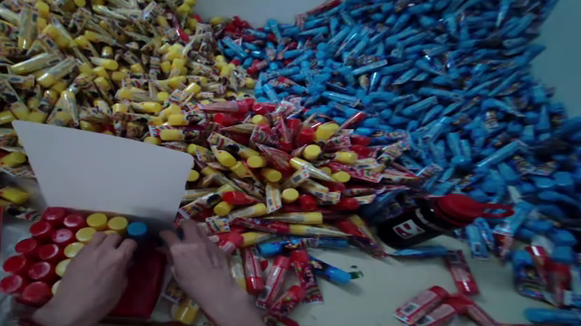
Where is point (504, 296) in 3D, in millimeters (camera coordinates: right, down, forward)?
(377, 337, 678)

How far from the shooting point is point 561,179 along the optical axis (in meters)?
0.871

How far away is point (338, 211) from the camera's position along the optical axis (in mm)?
611

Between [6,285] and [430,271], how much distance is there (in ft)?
2.293

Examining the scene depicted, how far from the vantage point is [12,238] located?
36.4cm

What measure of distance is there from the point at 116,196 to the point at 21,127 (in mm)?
148

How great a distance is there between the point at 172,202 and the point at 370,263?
427 mm

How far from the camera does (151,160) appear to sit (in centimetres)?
26.3

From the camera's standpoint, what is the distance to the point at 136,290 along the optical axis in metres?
0.373

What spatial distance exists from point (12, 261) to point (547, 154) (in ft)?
3.781

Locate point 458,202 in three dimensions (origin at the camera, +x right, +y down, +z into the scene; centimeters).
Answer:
(23.9, 8.5, 55.2)

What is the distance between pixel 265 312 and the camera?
422 millimetres

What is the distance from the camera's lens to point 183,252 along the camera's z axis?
0.994ft

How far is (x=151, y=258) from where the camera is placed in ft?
1.268

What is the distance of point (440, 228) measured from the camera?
57.3 centimetres

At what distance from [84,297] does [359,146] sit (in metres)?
0.645

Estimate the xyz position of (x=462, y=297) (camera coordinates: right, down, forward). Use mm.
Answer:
(272, 306, 590)
